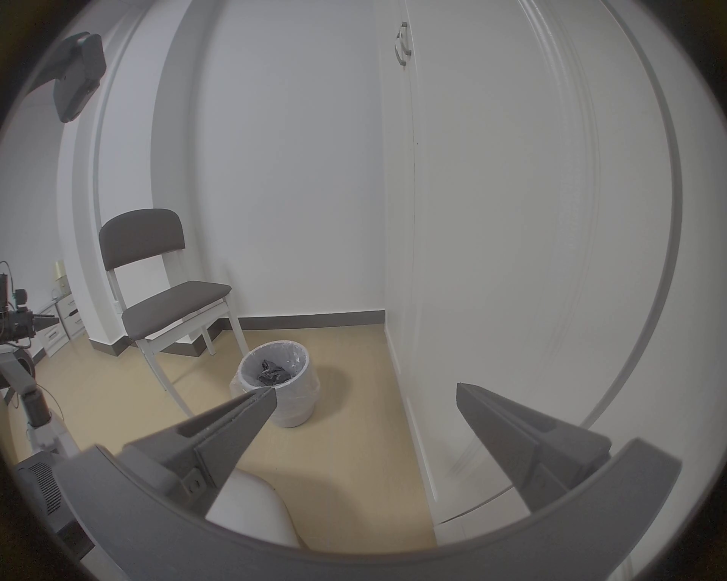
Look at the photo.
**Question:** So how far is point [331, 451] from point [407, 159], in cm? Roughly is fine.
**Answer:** 84

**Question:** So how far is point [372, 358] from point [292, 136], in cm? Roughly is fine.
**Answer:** 115

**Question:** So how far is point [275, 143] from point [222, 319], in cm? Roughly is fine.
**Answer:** 108

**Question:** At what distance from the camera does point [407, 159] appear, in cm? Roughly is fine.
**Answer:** 40

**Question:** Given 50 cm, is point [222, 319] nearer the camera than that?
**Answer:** No.

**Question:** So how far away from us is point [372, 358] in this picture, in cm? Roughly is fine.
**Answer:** 91

